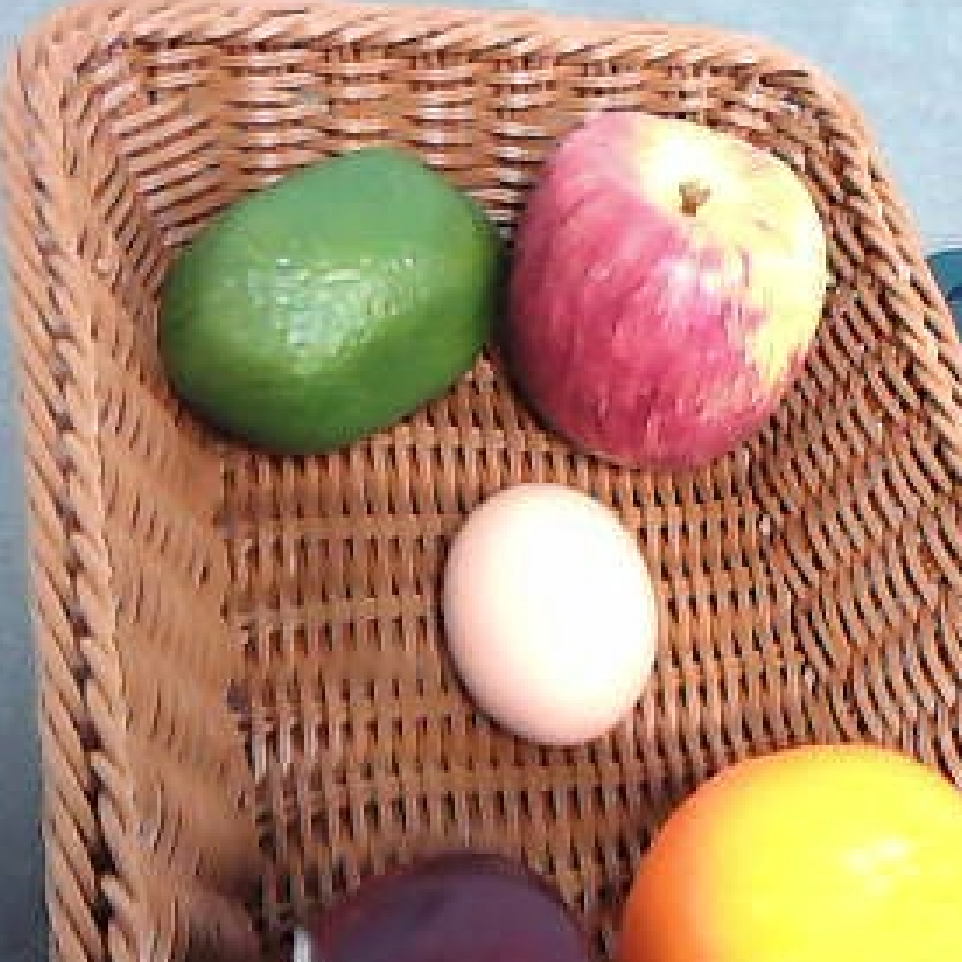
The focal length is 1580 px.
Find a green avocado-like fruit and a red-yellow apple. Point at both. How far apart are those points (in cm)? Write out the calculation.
Green avocado-like fruit: at (330, 295), depth ~ 32.3 cm
Red-yellow apple: at (669, 285), depth ~ 33.0 cm
Gap across the image ~ 6.9 cm
Depth gap = 33.0 - 32.3 = 0.7 cm
Distance = sqrt(gap across the image**2 + depth gap**2) = sqrt(6.9**2 + 0.7**2) = 6.9 cm
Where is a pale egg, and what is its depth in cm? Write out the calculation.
Position in the image: (550, 610)
Edge pixels: (550, 484), (550, 746)
Apparent size = 746 - 484 = 262 px
Real size ~ 5.6 cm
Distance from the camera = focal length * real size / apparent size = 1580 * 5.6 / 262 = 33.8 cm
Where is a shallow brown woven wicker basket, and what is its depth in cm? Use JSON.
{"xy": [99, 687], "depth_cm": 26.4}
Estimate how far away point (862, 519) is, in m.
0.366
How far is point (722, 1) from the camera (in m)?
0.505
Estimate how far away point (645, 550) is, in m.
0.375
